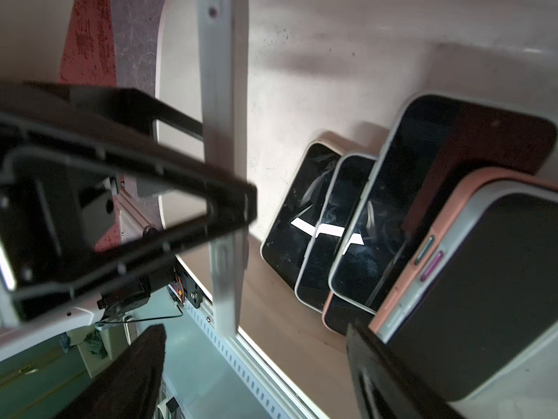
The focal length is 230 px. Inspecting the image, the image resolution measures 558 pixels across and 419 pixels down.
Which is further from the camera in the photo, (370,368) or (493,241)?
(493,241)

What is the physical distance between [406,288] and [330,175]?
0.102m

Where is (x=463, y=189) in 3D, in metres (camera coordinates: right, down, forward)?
(0.103, -0.011, 0.146)

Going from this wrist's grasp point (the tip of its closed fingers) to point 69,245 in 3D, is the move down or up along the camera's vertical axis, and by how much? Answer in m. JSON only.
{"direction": "up", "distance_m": 0.037}

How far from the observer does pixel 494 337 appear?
0.550ft

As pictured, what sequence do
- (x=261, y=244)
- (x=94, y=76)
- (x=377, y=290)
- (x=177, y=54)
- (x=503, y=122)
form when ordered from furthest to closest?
(x=94, y=76), (x=261, y=244), (x=177, y=54), (x=377, y=290), (x=503, y=122)

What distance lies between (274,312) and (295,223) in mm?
94

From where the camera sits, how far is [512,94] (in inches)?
5.89

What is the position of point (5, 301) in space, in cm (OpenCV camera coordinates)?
(-8.8, 2.8, 6.6)

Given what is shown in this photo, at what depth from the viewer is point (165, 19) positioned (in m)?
0.207

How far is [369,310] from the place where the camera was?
20.9cm

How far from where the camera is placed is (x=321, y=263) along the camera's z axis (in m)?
0.227

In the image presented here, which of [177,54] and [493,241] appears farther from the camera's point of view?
[177,54]

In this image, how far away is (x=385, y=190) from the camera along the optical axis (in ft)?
0.567

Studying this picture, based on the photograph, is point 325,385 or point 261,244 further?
point 261,244

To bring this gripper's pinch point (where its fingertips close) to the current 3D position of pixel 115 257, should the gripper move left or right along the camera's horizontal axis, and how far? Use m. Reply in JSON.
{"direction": "left", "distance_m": 0.049}

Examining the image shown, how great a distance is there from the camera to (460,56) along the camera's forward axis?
157 mm

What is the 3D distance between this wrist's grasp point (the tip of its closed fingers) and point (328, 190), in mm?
139

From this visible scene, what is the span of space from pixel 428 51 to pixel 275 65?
128 mm

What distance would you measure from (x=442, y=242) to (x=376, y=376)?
107mm

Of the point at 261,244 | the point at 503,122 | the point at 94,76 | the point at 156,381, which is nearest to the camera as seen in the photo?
the point at 156,381

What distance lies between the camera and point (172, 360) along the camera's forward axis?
62.5cm

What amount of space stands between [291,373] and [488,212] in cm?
18.4

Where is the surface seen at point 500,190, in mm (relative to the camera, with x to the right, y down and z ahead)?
(114, -9, 136)

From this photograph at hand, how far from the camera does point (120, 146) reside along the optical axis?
67 millimetres

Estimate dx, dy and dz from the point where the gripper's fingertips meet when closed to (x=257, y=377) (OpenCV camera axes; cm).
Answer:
(-2.7, 20.5, 29.0)

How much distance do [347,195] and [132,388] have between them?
172 mm
